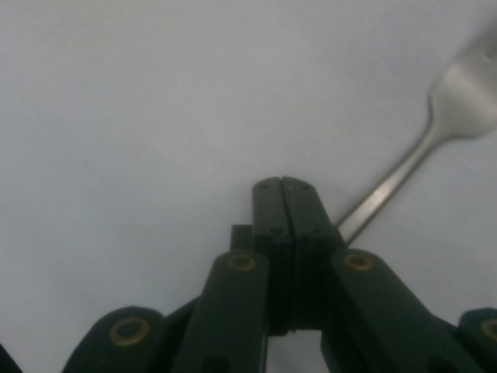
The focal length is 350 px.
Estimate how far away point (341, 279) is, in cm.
6.6
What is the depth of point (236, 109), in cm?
11.6
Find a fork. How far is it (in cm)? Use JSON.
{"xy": [494, 75], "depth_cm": 11.2}
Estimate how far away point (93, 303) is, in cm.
11.3
